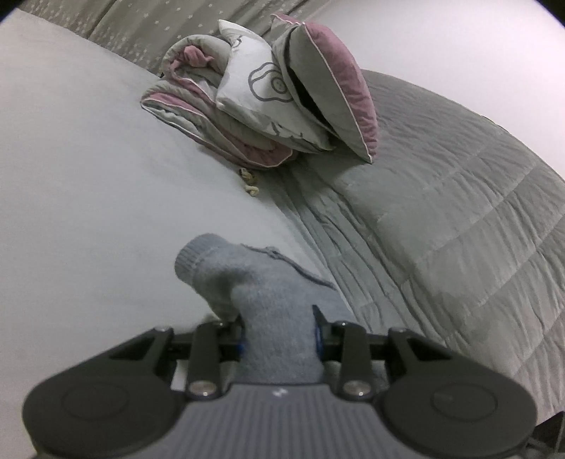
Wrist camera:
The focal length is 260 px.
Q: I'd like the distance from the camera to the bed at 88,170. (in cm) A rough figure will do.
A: approximately 26 cm
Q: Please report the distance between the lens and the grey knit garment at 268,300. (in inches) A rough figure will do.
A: approximately 5 in
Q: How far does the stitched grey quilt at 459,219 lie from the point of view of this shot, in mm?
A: approximately 466 mm
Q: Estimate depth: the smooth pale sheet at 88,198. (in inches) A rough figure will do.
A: approximately 9 in
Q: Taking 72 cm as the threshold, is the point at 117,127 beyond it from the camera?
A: no
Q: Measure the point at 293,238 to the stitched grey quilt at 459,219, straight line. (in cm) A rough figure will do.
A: approximately 37 cm
